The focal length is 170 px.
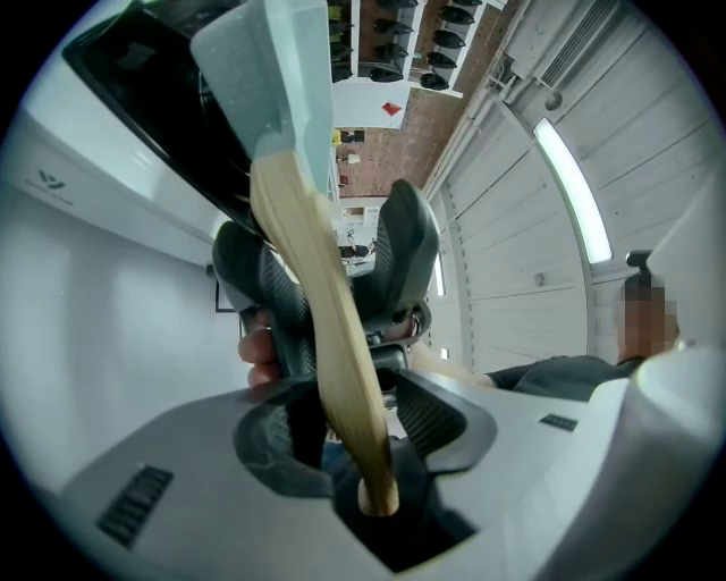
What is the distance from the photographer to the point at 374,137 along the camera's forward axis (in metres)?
2.009

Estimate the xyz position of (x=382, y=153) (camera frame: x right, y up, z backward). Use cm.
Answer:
(32.6, 219.7, -231.4)

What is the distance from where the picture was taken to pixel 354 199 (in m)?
3.409

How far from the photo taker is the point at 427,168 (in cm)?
260.8

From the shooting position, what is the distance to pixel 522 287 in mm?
1500

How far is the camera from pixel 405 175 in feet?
9.243

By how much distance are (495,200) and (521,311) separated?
1.434 metres

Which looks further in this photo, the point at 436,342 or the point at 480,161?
the point at 436,342

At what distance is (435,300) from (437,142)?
3.043 meters

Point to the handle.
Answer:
[328, 328]

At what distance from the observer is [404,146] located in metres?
2.164

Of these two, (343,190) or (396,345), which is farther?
(343,190)

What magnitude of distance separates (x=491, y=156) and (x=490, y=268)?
60.41 inches

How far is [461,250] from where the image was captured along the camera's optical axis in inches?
104.37

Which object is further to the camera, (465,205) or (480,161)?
(465,205)

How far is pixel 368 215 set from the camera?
362.7 centimetres

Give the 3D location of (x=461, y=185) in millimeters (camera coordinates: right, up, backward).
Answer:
(1663, 1773, -2394)

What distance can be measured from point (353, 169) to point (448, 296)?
2932 mm
